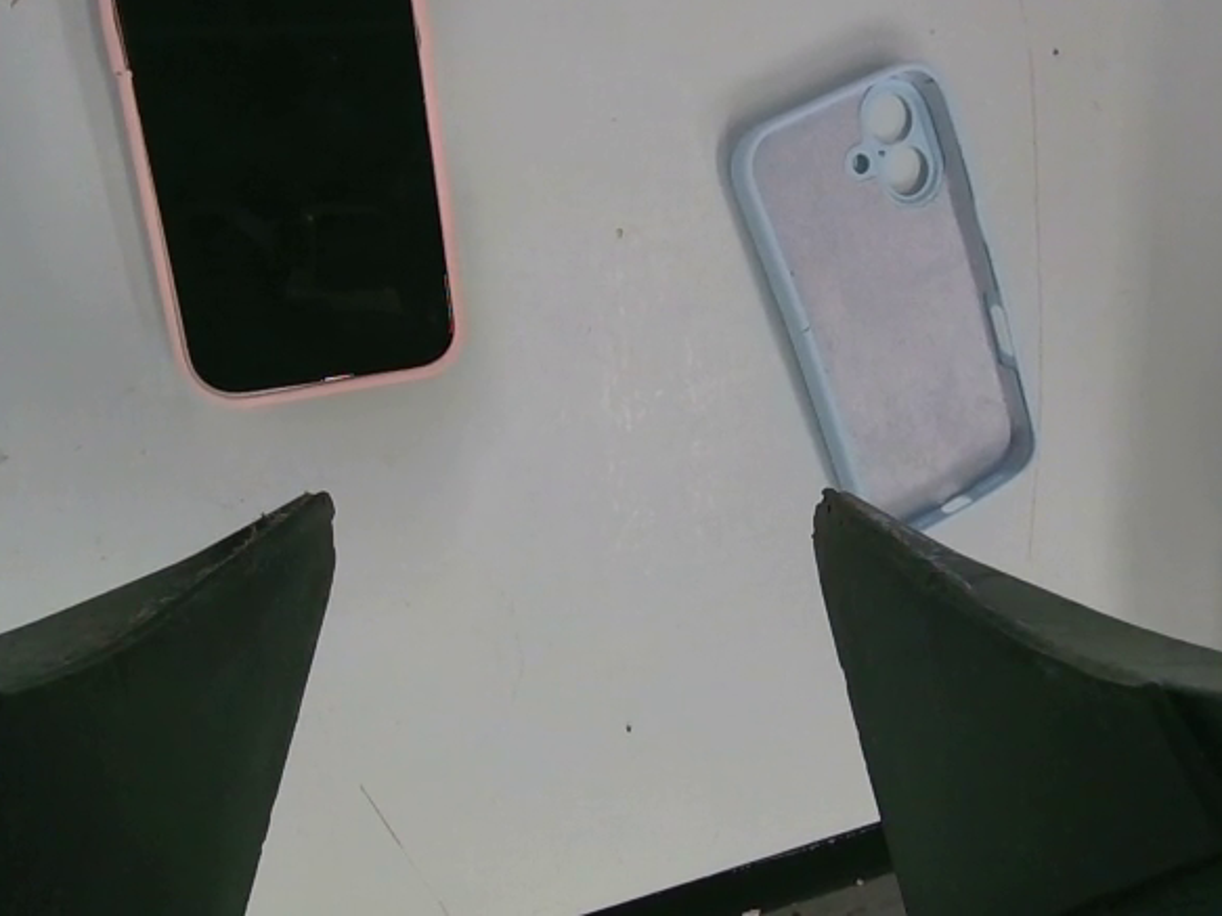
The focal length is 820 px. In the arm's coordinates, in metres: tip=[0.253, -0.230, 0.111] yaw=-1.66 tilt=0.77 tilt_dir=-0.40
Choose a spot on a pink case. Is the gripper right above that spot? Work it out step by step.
Pink case: at (443, 361)
Where the gripper would land: (481, 428)
Gap right in the image ≈ -0.012 m
Gap up in the image ≈ 0.022 m
Image right, in the arm's axes = (cos(yaw), sin(yaw)) = (cos(-1.66), sin(-1.66)) = (-0.089, -0.996)
Image up, in the arm's axes = (-sin(yaw), cos(yaw)) = (0.996, -0.089)
Move = gap right × image right + gap up × image up = -0.012 × (-0.089, -0.996) + 0.022 × (0.996, -0.089) = (0.023, 0.010) m
Target = tip + move = (0.253, -0.230) + (0.023, 0.010) = (0.276, -0.220) m
Length of the move = √(0.023² + 0.010²) = 0.025 m
Lined up (within 0.02 m)? 0.025 ≥ 0.02, so no
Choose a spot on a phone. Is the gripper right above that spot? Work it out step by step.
Phone: at (267, 34)
Where the gripper would land: (481, 428)
Gap right in the image ≈ -0.054 m
Gap up in the image ≈ 0.105 m
Image right, in the arm's axes = (cos(yaw), sin(yaw)) = (cos(-1.66), sin(-1.66)) = (-0.089, -0.996)
Image up, in the arm's axes = (-sin(yaw), cos(yaw)) = (0.996, -0.089)
Move = gap right × image right + gap up × image up = -0.054 × (-0.089, -0.996) + 0.105 × (0.996, -0.089) = (0.109, 0.044) m
Target = tip + move = (0.253, -0.230) + (0.109, 0.044) = (0.362, -0.186) m
Length of the move = √(0.109² + 0.044²) = 0.118 m
Lined up (within 0.02 m)? 0.118 ≥ 0.02, so no
